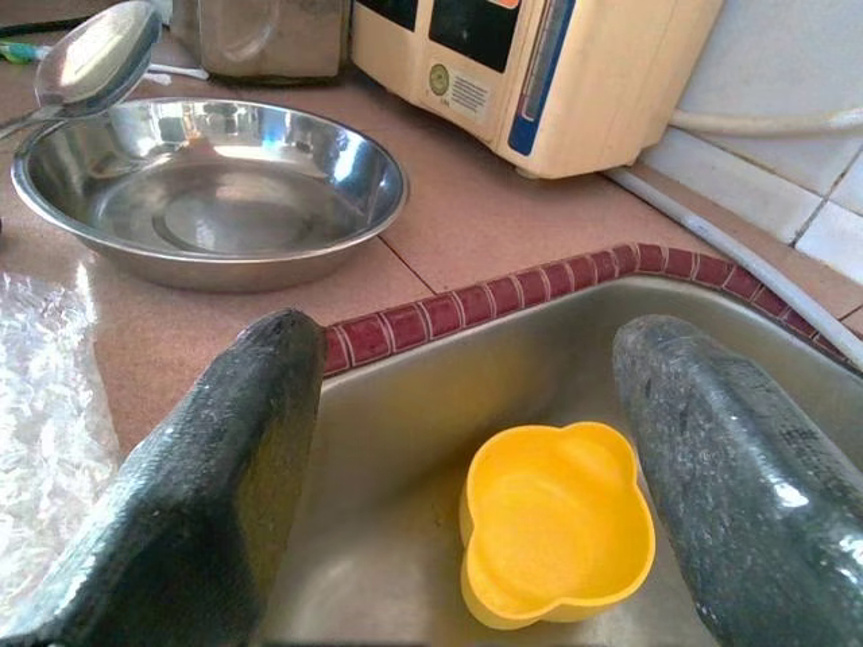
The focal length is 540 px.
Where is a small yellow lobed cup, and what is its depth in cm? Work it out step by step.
Pixel: (556, 519)
Opposite edges: (461, 531), (650, 518)
Size in the image = √((650 - 461)² + (531 - 518)²) = 189 px
Real size ≈ 10.5 cm
Depth = focal length · real size / size in the image = 540 · 10.5 / 189 = 30.0 cm
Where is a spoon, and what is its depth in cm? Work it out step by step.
Pixel: (100, 59)
Opposite edges: (57, 43), (102, 110)
Size in the image = √((102 - 57)² + (110 - 43)²) = 81 px
Real size ≈ 3.6 cm
Depth = focal length · real size / size in the image = 540 · 3.6 / 81 = 24.0 cm
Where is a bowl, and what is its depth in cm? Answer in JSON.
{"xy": [202, 194], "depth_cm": 27.8}
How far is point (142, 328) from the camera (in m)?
0.201
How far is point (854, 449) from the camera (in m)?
0.286
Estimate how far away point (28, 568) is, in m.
0.094
